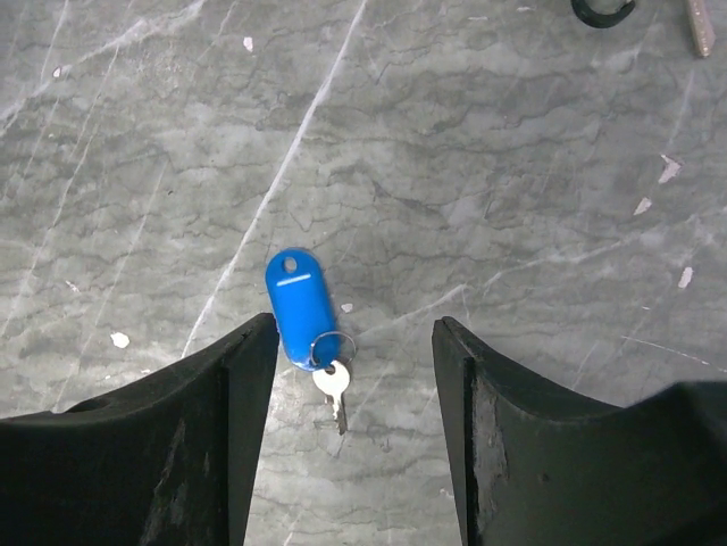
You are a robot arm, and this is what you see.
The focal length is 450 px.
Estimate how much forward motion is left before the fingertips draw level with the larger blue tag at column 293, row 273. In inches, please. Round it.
roughly 1in
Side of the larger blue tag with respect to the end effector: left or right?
left
